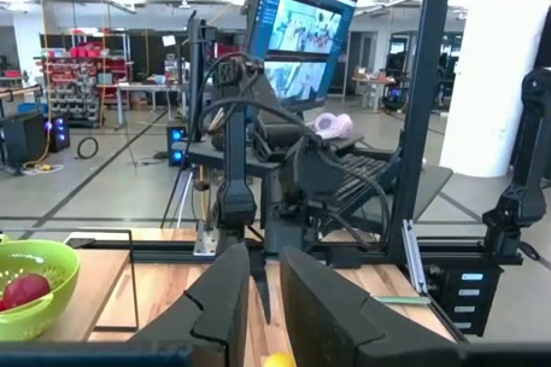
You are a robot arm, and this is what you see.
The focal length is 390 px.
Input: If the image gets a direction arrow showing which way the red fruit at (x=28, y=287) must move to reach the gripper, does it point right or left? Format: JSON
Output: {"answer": "right"}
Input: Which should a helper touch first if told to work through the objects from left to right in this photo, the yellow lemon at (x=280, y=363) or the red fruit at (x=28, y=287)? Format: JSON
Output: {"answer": "the red fruit"}
